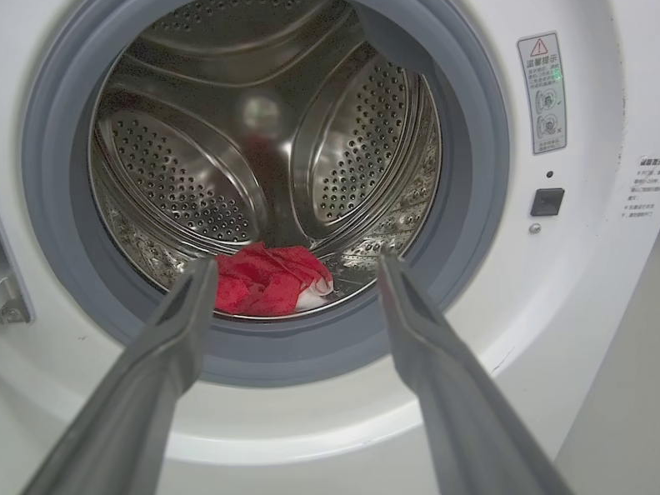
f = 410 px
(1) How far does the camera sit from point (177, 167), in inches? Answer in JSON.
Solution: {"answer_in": 25.3}
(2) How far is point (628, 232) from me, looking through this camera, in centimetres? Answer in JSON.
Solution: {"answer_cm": 33.1}
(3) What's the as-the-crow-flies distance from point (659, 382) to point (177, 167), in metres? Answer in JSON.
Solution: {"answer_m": 0.954}
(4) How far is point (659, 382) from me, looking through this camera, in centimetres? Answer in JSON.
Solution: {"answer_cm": 79.3}
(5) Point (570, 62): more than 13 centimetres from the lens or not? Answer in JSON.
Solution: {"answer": true}
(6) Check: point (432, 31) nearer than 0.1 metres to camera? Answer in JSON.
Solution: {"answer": false}
